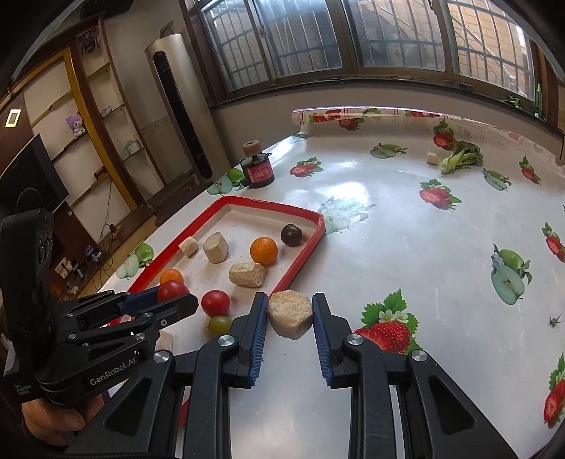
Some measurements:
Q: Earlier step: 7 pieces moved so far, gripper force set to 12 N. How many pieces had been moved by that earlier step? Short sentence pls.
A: 7 pieces had been moved.
Q: please estimate depth for the green grape located at 219,325
A: About 20.1 cm.
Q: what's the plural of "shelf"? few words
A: It's "shelves"
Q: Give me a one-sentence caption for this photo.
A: A black two-fingered gripper works over a table with a patterned cloth and a tray of small round items and chunks.
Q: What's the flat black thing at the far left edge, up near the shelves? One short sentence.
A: It looks like a flat-screen TV or monitor.
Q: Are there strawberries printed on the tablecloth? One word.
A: Yes
Q: What's the length of the vector from the beige bread chunk located at 290,313 to the point at 141,248?
A: About 36.9 cm.
